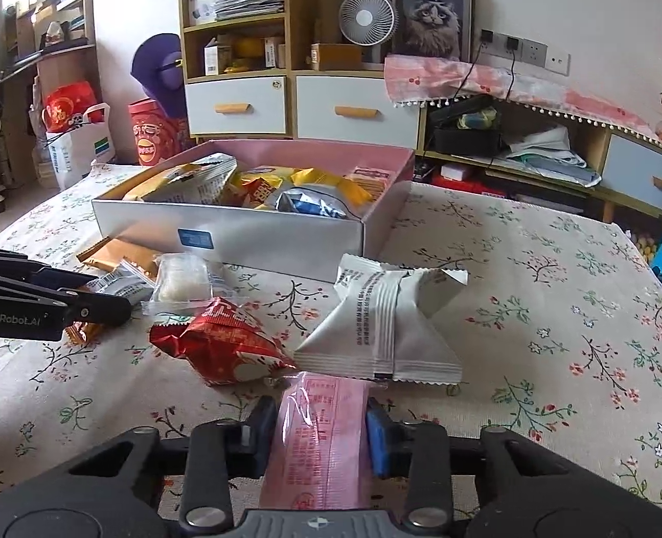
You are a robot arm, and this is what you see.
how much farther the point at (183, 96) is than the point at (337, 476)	44 inches
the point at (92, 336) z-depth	8 inches
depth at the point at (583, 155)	37 inches
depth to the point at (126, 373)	7 inches
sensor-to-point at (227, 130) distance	46 inches
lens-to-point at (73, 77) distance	56 inches
